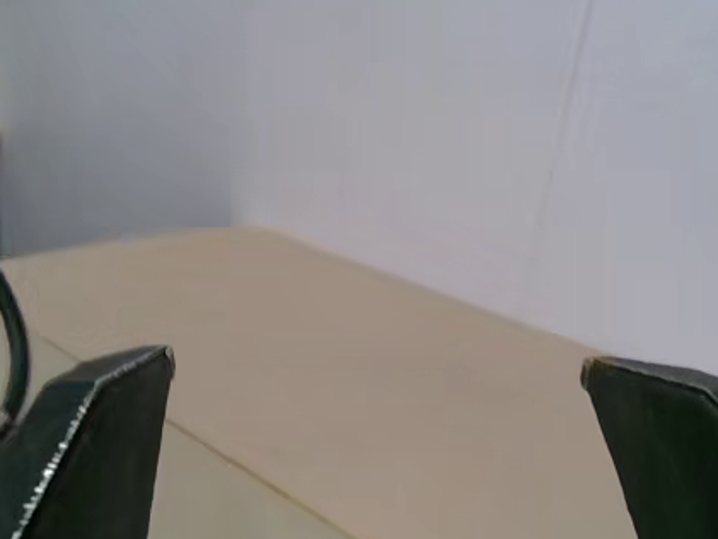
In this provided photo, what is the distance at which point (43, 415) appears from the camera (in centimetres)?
6.7

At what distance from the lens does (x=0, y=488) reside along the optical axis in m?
0.058

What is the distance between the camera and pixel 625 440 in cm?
9.0

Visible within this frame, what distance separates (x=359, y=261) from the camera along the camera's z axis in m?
0.818

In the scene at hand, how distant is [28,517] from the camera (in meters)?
0.056

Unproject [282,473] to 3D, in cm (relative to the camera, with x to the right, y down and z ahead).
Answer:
(-4.8, 12.6, 40.6)

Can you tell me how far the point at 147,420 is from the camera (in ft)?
0.284

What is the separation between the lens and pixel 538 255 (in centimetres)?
68.8

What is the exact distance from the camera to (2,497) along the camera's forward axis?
0.188ft

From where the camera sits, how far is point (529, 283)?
69.7 centimetres

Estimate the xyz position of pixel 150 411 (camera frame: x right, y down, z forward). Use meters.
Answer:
(-0.028, 0.019, 0.089)

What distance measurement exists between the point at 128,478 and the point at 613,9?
2.142 ft

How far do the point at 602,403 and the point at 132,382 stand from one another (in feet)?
0.215

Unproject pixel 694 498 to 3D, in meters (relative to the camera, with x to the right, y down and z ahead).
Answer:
(0.037, 0.026, 0.075)
